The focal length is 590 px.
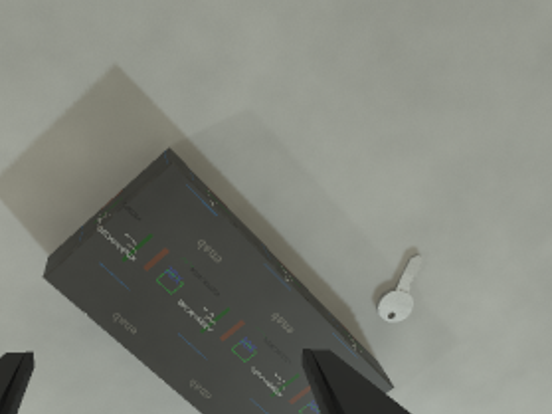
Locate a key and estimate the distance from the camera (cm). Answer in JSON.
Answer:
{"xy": [400, 294], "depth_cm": 32.4}

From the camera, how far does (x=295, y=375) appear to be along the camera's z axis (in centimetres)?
30.4

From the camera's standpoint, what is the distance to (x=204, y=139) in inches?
10.65

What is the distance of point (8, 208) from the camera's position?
0.261 metres

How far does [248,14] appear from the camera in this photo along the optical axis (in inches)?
10.00

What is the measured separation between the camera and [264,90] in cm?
26.8

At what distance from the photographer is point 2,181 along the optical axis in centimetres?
25.5

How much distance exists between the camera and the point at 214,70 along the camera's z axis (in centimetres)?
26.0

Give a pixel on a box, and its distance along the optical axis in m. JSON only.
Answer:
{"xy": [206, 310], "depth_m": 0.279}

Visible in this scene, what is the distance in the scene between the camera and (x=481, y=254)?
329mm
